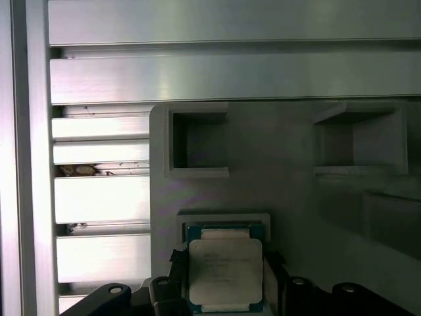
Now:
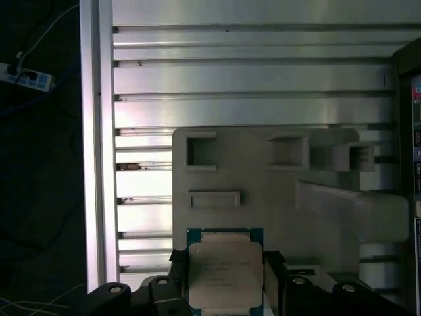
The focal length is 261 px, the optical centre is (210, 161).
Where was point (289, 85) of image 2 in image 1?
[347, 31]
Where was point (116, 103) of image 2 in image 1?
[53, 62]
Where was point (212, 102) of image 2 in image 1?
[218, 59]
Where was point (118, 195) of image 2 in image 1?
[57, 220]
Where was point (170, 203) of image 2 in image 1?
[148, 232]
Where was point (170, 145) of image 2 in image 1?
[146, 133]
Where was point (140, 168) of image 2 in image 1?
[98, 172]
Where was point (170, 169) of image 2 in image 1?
[147, 174]
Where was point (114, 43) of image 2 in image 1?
out of view
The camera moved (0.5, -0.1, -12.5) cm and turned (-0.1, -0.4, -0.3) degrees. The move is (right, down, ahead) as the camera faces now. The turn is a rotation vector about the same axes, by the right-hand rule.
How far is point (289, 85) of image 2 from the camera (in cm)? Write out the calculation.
Match in image 1: (347, 31)
Lens distortion: small
With the camera's turn undone = (347, 31) rotated by (0.1, 0.4, 0.3) degrees = (350, 31)
Disparity in x = 350 − 289 = 61 px
Pixels from centre = 350 − 210 = 140 px
Depth = (focal length × move right − pixels from centre × move ahead) / disparity = (261 × 0.5 − 140 × (-12.5)) / 61 = (130.5 − (-1750)) / 61 = 1880.5 / 61 = 30.8 cm
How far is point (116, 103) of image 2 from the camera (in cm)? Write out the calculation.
Match in image 1: (53, 62)
Lens distortion: small
With the camera's turn undone = (53, 62) rotated by (0.1, 0.4, 0.3) degrees = (56, 61)
Disparity in x = 56 − 116 = -60 px
Pixels from centre = 56 − 210 = -154 px
Depth = (focal length × move right − pixels from centre × move ahead) / disparity = (261 × 0.5 − (-154) × (-12.5)) / (-60) = (130.5 − 1925) / (-60) = -1794.5 / (-60) = 29.9 cm
